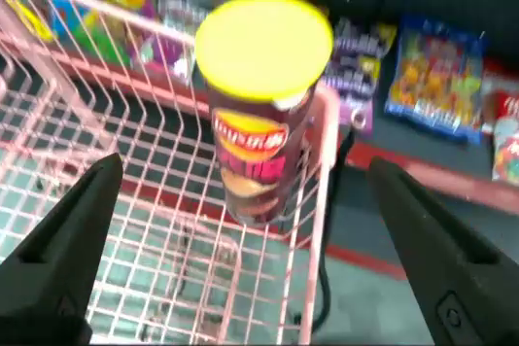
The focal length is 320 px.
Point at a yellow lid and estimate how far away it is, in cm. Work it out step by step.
Pixel: (263, 39)
Opposite edges: (195, 50), (330, 50)
Apparent size = 330 − 195 = 135 px
Actual size ≈ 7.2 cm
Depth = focal length × actual size ÷ apparent size = 320 × 7.2 ÷ 135 = 17.1 cm
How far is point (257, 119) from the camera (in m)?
0.174
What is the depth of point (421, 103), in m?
0.512
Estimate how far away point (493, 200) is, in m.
0.534
